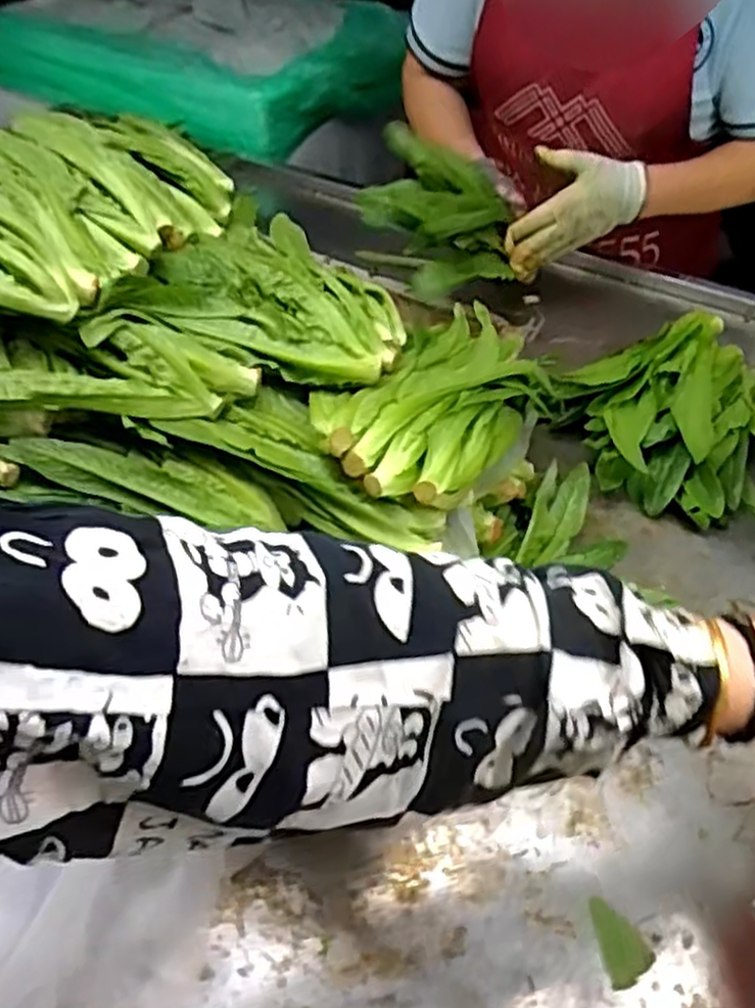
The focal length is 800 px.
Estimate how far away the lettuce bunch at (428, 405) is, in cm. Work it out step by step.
Edges: (350, 477), (538, 362)
Real size ≈ 16.9 cm
Size in pixels = √((538 − 350)² + (477 − 362)²) = 220 px
Distance from the camera = focal length × real size / size in pixels = 800 × 16.9 / 220 = 61.5 cm
